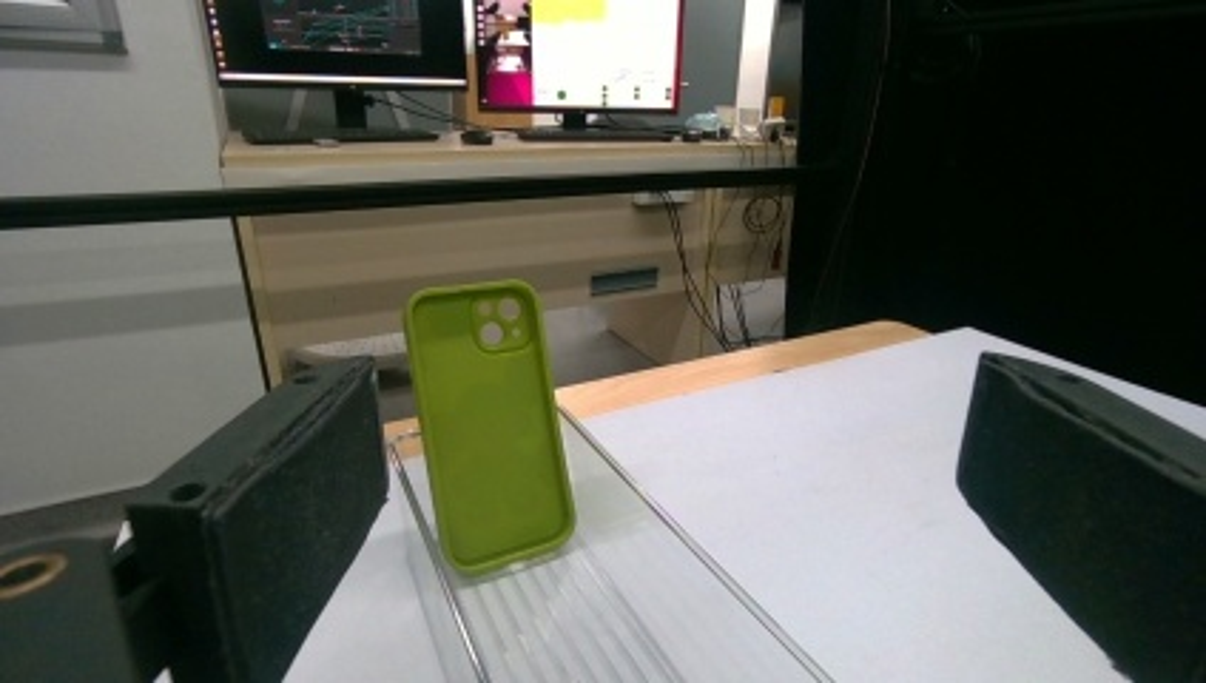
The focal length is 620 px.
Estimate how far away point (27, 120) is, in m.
1.02
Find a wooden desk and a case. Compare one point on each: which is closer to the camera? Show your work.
Wooden desk: at (470, 226), depth ≈ 148.5 cm
Case: at (490, 428), depth ≈ 34.4 cm
Depths: 34.4 < 148.5
Answer: case
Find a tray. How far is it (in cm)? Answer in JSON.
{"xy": [627, 610], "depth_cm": 31.3}
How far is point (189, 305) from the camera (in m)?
1.23
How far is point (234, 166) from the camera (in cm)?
119.2
